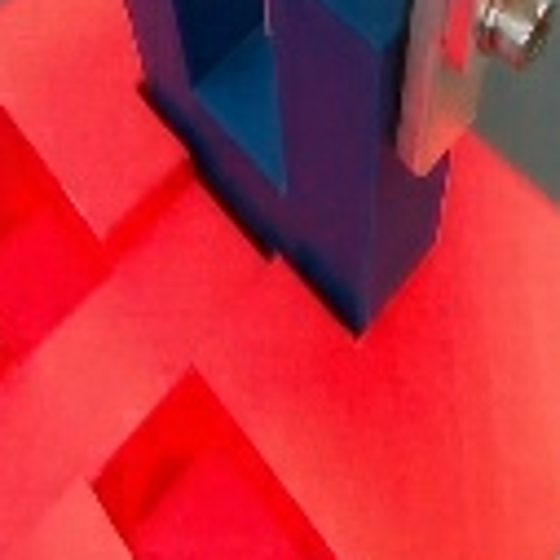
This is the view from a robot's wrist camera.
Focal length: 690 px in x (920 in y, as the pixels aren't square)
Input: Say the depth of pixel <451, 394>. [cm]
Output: Roughly 17.8 centimetres.
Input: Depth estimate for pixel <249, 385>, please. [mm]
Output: Roughly 185 millimetres.
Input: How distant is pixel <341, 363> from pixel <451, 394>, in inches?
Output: Roughly 1.1 inches.
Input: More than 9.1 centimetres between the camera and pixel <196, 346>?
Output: Yep.
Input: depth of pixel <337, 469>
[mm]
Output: Roughly 173 millimetres.
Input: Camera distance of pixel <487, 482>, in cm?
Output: Roughly 16.8 centimetres.
